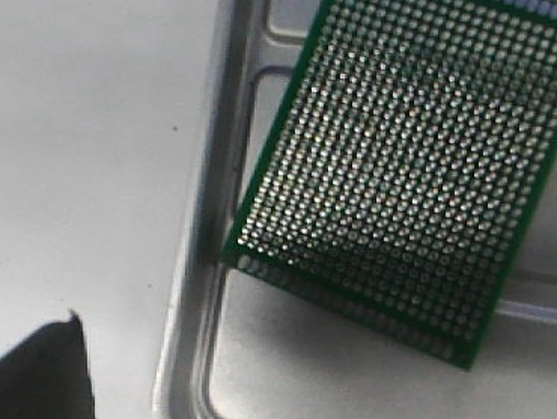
Is the silver tray at x=283, y=404 still farther away than 5 centimetres along the line the tool tip is pointing? Return a boolean.
Answer:
False
Left/right offset of the silver tray at x=283, y=404 with respect to the end effector?
Answer:
Left: 0.9 centimetres.
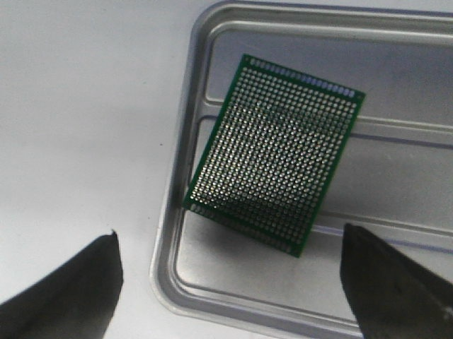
Is the silver tray at x=213, y=273 still farther away than 9 centimetres along the line the tool tip is pointing? Return a boolean.
Answer:
False
Left/right offset of the silver tray at x=213, y=273 with respect to the end effector?
Answer:
Left: 0.8 centimetres.
